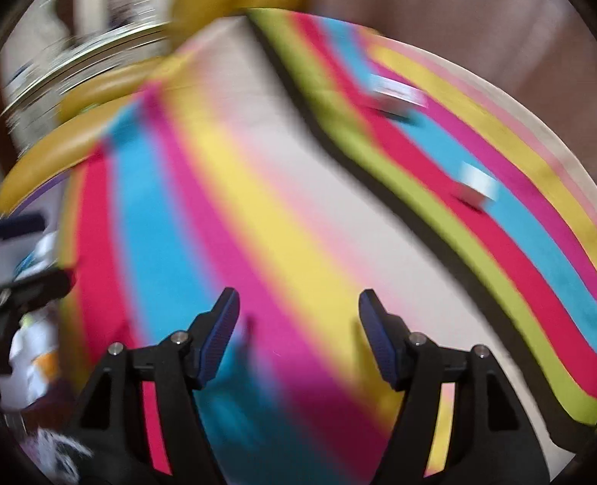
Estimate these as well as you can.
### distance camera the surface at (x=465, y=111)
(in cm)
25.0 centimetres.

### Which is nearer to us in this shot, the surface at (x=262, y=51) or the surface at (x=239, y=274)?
The surface at (x=239, y=274).

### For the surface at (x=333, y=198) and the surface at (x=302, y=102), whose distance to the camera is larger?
The surface at (x=302, y=102).

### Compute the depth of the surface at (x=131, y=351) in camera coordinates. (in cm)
6.8 centimetres.

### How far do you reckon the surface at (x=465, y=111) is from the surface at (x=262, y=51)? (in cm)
31.1 centimetres.

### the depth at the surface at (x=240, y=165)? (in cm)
20.3 centimetres.

